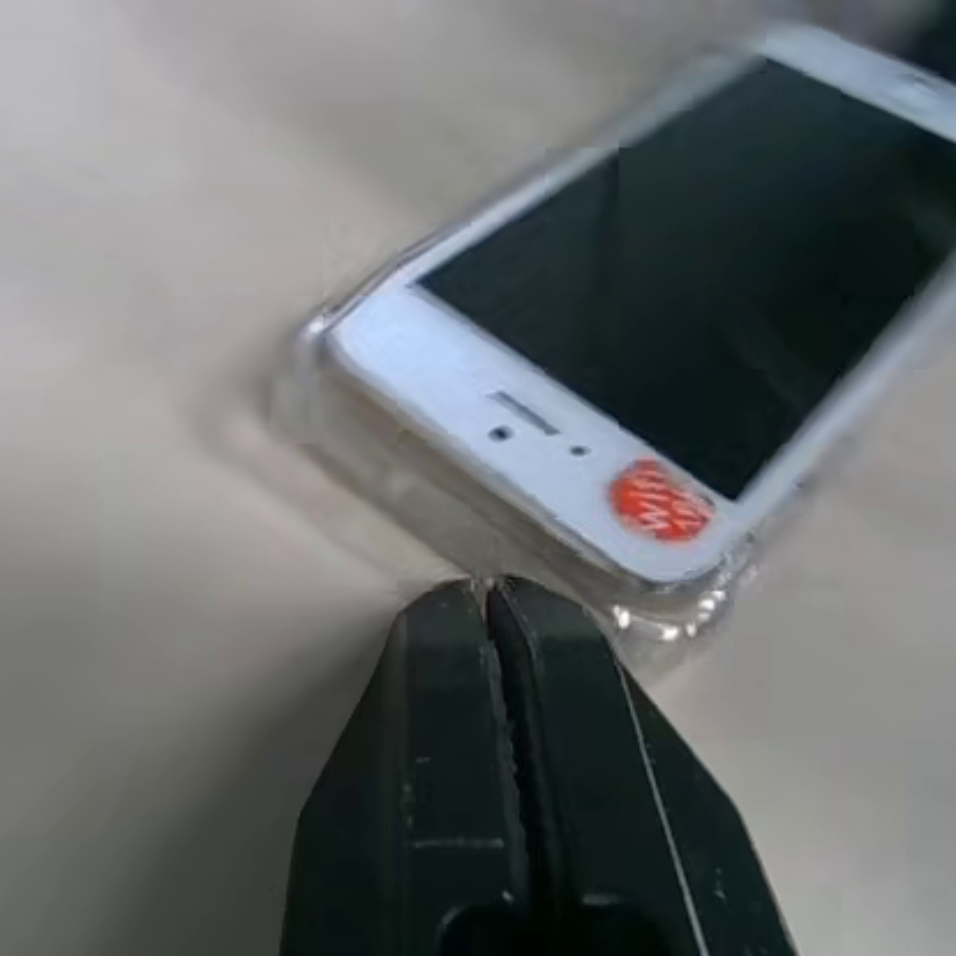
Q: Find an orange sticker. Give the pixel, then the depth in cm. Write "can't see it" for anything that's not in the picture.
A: [659, 497], 10.9 cm
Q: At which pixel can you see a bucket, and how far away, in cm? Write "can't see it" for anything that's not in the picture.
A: can't see it
